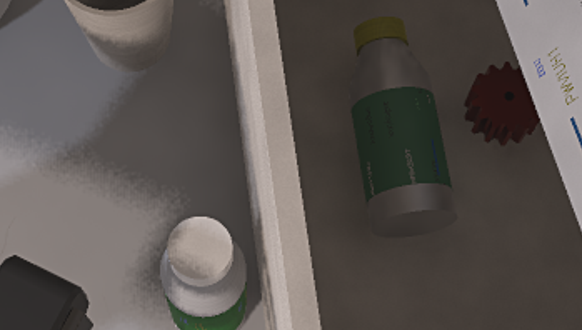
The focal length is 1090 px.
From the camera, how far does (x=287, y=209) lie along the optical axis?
15.90 inches

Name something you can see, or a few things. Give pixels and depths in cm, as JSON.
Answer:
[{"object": "bottle", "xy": [204, 282], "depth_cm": 50.0}, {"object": "gear", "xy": [501, 105], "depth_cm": 63.6}]

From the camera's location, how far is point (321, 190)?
0.64 metres

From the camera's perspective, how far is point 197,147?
64.8cm

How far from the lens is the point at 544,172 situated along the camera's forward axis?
0.65 m

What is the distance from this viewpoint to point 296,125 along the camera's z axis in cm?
65.2
